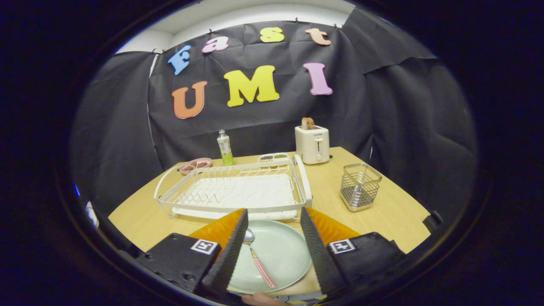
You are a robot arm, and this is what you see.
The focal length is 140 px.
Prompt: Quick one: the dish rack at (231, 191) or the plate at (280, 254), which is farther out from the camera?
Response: Looking at the plate at (280, 254) and the dish rack at (231, 191), the one further back is the dish rack.

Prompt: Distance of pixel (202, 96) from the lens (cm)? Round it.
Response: Measured from the camera, pixel (202, 96) is 78cm away.

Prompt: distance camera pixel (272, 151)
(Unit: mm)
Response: From the viewpoint of this photo, pixel (272, 151) is 926mm away.

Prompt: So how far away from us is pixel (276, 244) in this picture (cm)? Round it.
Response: The range from the camera to pixel (276, 244) is 20cm.

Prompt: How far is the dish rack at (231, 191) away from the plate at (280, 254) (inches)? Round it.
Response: Straight-line distance, the dish rack at (231, 191) to the plate at (280, 254): 12in.

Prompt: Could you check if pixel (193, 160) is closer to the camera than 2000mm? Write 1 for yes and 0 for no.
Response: 1

